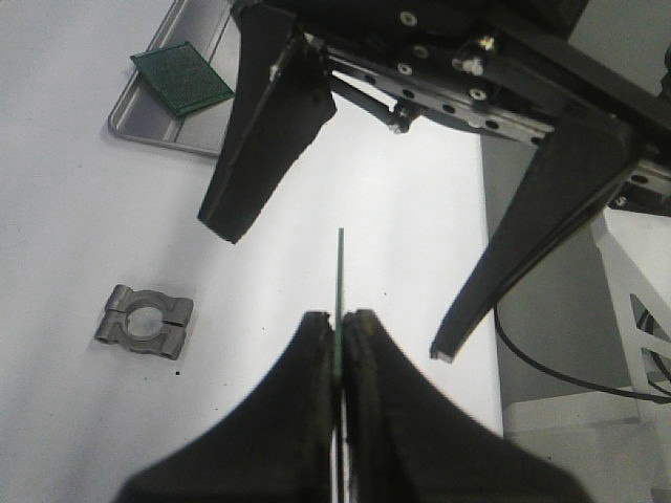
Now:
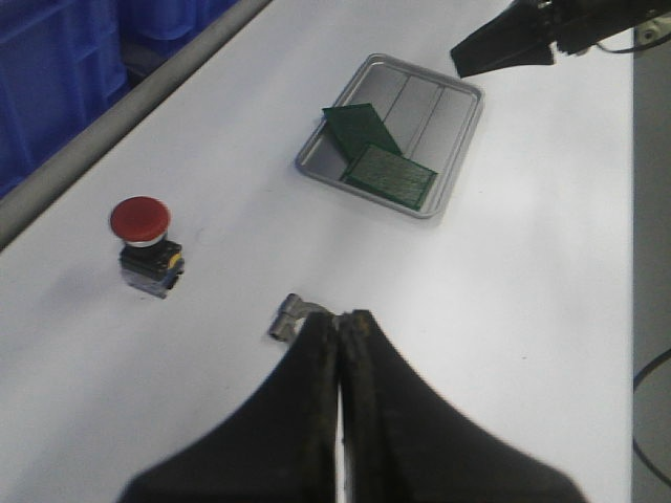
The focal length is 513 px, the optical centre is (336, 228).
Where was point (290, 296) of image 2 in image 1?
[118, 287]
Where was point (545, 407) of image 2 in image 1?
[412, 343]
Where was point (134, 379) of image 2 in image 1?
out of view
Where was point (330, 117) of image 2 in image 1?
[143, 66]
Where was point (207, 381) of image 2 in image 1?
[24, 413]
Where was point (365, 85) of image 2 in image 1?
[183, 20]
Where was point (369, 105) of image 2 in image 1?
[187, 43]
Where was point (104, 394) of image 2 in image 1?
out of view
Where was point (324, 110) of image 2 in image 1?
[133, 58]
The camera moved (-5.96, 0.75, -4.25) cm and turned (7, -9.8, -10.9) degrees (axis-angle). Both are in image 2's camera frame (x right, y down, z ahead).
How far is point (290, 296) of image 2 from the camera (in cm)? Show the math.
Match in image 1: (118, 287)
Lens distortion: small
With the camera's turn undone = (118, 287) rotated by (-7, 9.8, 10.9) degrees = (200, 313)
Disparity in x = 200 − 290 = -90 px
Pixels from centre = 200 − 336 = -136 px
Depth = (focal length × move right − pixels from centre × move ahead) / disparity = (513 × (-5.96) − (-136) × (-4.25)) / (-90) = (-3057.48 − 578) / (-90) = -3635.48 / (-90) = 40.4 cm
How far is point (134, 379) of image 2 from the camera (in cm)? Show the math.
Match in image 1: out of view, so can't triangulate
Depth ≈ 35.5 cm
